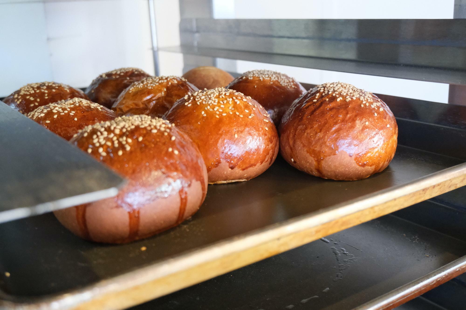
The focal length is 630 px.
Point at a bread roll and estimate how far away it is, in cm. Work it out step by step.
Location: (147, 178)
Opposite edges: (84, 238), (183, 133)
Apparent size = √((183 − 84)² + (238 − 133)²) = 144 px
Real size ≈ 9.8 cm
Distance from the camera = focal length × real size ÷ apparent size = 630 × 9.8 ÷ 144 = 42.9 cm
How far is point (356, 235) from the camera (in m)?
0.583
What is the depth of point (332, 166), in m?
0.498
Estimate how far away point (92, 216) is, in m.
0.417
